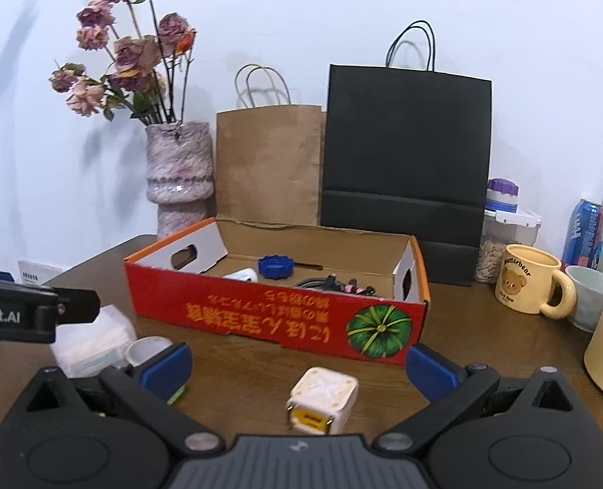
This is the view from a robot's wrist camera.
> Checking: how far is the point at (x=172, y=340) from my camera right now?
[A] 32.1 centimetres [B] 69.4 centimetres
A
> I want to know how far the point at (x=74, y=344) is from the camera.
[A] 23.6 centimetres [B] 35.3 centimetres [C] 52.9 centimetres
A
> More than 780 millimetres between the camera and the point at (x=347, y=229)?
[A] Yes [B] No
B
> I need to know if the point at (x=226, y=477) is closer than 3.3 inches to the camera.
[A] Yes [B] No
A
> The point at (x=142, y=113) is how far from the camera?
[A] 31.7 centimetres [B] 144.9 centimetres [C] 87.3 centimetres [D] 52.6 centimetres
D
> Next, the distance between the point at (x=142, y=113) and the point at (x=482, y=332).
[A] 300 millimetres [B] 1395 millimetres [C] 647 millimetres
C
